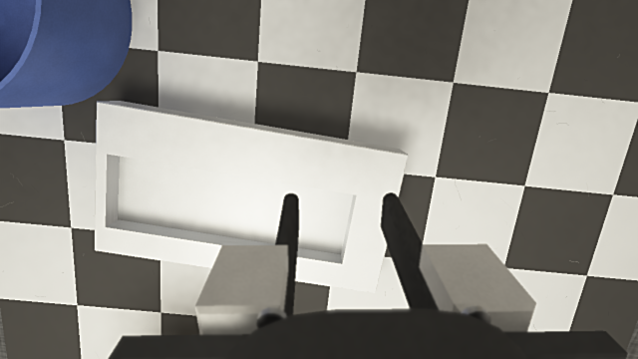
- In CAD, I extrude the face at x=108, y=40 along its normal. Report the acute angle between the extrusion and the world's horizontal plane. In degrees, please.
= 0
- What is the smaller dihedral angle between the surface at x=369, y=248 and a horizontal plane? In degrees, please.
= 0
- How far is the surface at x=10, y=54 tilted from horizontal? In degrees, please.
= 0
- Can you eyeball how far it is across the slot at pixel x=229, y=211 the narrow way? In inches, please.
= 1.7
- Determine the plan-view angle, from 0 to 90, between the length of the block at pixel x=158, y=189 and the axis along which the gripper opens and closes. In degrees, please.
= 10
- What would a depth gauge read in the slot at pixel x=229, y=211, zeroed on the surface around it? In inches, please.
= 0.5
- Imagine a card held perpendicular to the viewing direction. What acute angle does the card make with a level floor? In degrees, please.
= 14
